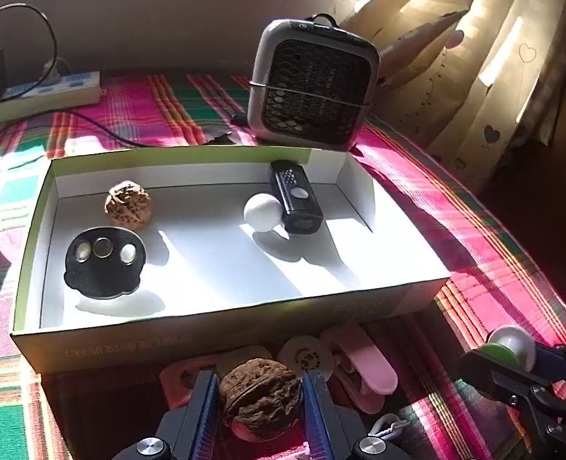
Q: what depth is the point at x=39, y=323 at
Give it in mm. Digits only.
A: 138
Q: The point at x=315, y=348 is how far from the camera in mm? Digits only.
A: 157
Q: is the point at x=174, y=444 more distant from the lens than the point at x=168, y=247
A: no
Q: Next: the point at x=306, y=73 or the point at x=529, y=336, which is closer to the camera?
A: point at x=529, y=336
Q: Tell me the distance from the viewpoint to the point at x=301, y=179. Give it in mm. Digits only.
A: 260
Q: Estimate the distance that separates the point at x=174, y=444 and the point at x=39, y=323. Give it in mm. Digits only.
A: 119
